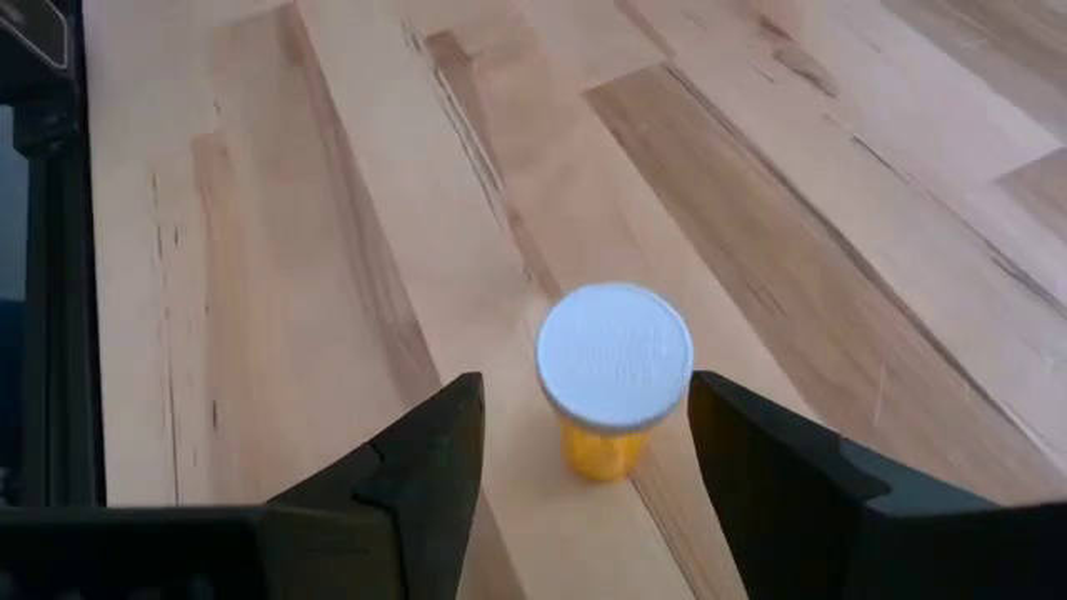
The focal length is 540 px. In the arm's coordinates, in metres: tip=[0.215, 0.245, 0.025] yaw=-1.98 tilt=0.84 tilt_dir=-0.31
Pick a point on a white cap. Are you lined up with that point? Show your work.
White cap: pixel (612, 339)
Spot straight below the gripper: (597, 391)
Gap right in the image ≈ 0.003 m
Gap up in the image ≈ 0.003 m
Image right, in the arm's axes = (cos(yaw), sin(yaw)) = (cos(-1.98), sin(-1.98)) = (-0.398, -0.917)
Image up, in the arm's axes = (-sin(yaw), cos(yaw)) = (0.917, -0.398)
Move = gap right × image right + gap up × image up = 0.003 × (-0.398, -0.917) + 0.003 × (0.917, -0.398) = (0.002, -0.004) m
Goal = tip + move = (0.215, 0.245) + (0.002, -0.004) = (0.217, 0.241) m
Length of the move = √(0.002² + (-0.004)²) = 0.004 m
Lined up (within 0.02 m)? 0.004 < 0.02, so yes
